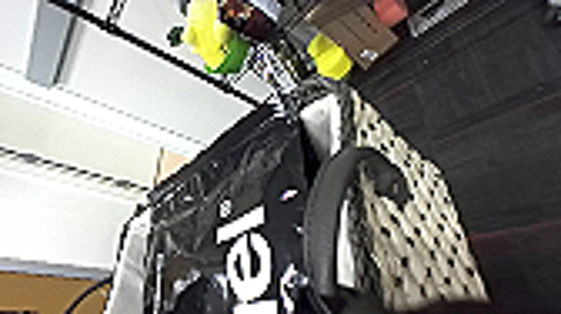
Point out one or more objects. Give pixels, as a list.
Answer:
- glossy black packet [242,252]

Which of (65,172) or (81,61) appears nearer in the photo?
(81,61)

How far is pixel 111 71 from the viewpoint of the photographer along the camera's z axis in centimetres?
151.3

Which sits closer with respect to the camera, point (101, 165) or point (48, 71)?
point (48, 71)

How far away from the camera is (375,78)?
50.18 inches

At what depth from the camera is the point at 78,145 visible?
8.547ft

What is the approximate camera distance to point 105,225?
273.0 cm

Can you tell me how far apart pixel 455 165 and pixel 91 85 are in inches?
69.04

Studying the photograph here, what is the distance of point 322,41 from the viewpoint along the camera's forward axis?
3.778 feet

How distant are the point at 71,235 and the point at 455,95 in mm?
2947

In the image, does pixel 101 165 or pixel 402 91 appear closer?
pixel 402 91

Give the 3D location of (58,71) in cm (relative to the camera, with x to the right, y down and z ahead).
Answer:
(-110.1, -45.2, 149.0)

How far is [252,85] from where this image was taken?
1706mm

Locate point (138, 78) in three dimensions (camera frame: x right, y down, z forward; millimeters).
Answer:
(-722, -438, 1568)

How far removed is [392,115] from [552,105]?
0.476 meters

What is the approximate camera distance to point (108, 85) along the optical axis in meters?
1.591

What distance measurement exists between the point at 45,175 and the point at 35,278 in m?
1.672

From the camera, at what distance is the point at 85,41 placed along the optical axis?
1.326 meters
